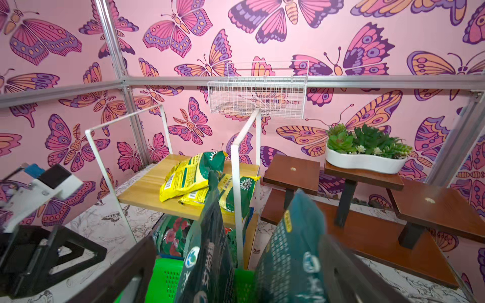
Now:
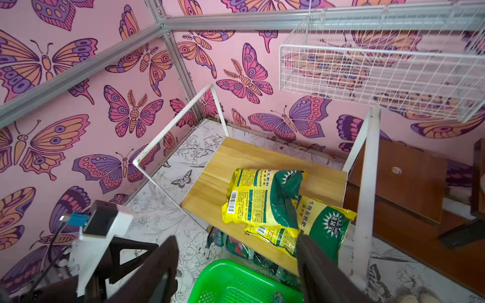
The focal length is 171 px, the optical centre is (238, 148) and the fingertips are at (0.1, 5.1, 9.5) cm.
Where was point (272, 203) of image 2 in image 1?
[201, 168]
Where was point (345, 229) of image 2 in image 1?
[253, 185]
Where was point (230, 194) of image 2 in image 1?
[168, 179]
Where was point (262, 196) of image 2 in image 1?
[194, 169]
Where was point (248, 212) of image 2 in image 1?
[182, 182]
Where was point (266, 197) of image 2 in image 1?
[197, 167]
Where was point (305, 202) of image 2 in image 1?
[228, 176]
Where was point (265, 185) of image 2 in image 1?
[197, 161]
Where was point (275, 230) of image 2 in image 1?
[204, 191]
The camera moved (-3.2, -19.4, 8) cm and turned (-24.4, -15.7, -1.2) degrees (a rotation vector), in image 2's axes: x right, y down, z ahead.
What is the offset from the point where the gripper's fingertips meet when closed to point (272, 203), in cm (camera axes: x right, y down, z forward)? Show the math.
Same point in image 1: (201, 168)
Lens distortion: small
Corrected for the turn = (201, 168) rotated by (24.4, 15.7, 1.2) degrees = (249, 93)
Disparity in y = 93 - 203 = -110 px
Pixels from centre = 93 - 148 = -55 px
Depth = (focal length * move down - pixels from centre * move ahead) / disparity = (171 * (-19.4) - (-55) * 8) / (-110) = (-3317.4 - (-440)) / (-110) = -2877.4 / (-110) = 26.2 cm
Right of the camera ~ 5.2 cm
Down from the camera ~ 7.8 cm
Offset = (right, down, depth) - fingertips = (5.2, 7.8, 26.2) - (0.1, 5.1, 9.5) = (5.1, 2.7, 16.7) cm
Between the fingers? no
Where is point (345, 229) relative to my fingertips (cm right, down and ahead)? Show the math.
Same point in image 1: (253, 185)
Lens distortion: small
Corrected for the turn = (253, 185) rotated by (24.4, 15.7, 1.2) degrees = (303, 111)
Disparity in y = 111 - 229 = -118 px
Pixels from centre = 111 - 148 = -37 px
Depth = (focal length * move down - pixels from centre * move ahead) / disparity = (171 * (-19.4) - (-37) * 8) / (-118) = (-3317.4 - (-296)) / (-118) = -3021.4 / (-118) = 25.6 cm
Right of the camera ~ 16.1 cm
Down from the camera ~ 11.4 cm
Offset = (right, down, depth) - fingertips = (16.1, 11.4, 25.6) - (0.1, 5.1, 9.5) = (16.0, 6.3, 16.1) cm
Between the fingers? no
